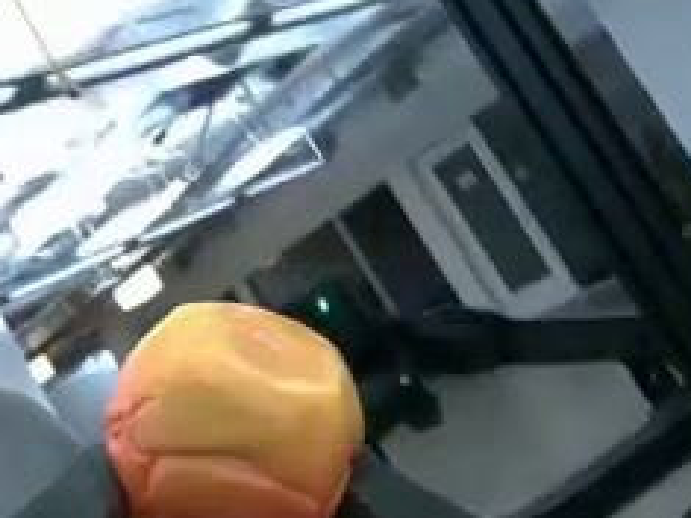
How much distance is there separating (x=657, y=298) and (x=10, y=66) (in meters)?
3.563

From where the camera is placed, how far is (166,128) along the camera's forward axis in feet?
15.194

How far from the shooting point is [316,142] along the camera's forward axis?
4950 mm

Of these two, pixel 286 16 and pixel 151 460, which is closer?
pixel 151 460

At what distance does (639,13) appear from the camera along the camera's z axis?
4.444m

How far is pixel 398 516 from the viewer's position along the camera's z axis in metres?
0.086

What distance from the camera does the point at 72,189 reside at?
4.455 m

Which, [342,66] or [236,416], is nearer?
[236,416]

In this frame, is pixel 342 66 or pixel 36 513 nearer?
pixel 36 513

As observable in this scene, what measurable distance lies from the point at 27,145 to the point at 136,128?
587 millimetres

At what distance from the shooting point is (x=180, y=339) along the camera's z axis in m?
0.093

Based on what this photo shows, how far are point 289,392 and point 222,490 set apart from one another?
0.037ft

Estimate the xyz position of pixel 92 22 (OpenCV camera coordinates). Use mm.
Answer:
(-1033, -970, 3819)

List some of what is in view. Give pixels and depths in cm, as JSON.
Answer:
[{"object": "fruit", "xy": [230, 457], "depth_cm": 8.7}]

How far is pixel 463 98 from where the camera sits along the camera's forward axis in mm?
4932

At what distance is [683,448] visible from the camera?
68.6 cm

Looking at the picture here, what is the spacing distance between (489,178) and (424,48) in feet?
2.312

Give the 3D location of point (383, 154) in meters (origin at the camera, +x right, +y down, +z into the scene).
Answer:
(0.156, -0.514, 4.958)
